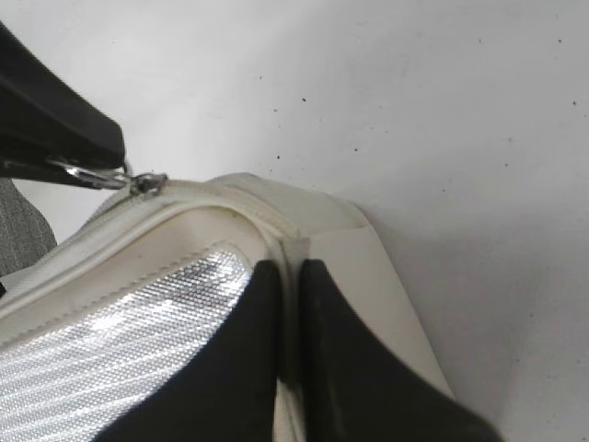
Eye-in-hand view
Question: What's the camera depth reading for pixel (398, 213)? Roughly is fine.
Answer: About 24 centimeters.

Question: Say how much deeper pixel (161, 82) sits than pixel (373, 115). Roughly is fine.
Answer: That's about 5 centimeters.

Question: Estimate depth: pixel (291, 41). Roughly is fine.
Answer: It's roughly 26 centimeters from the lens.

Question: What is the distance between pixel (387, 214) and pixel (291, 41), measured point to point? Roughly is fine.
Answer: approx 11 centimeters

